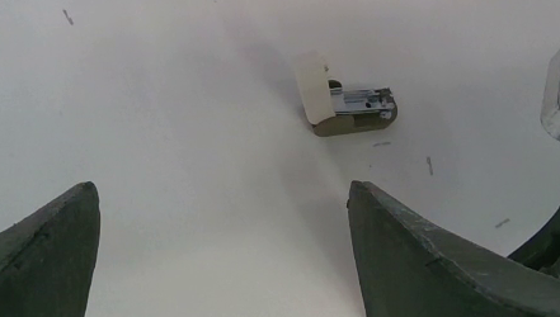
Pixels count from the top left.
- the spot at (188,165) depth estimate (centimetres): 31.5
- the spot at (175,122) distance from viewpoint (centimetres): 32.3
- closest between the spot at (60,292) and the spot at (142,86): spot at (60,292)
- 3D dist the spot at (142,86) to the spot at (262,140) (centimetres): 8.0
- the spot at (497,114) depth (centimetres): 40.4
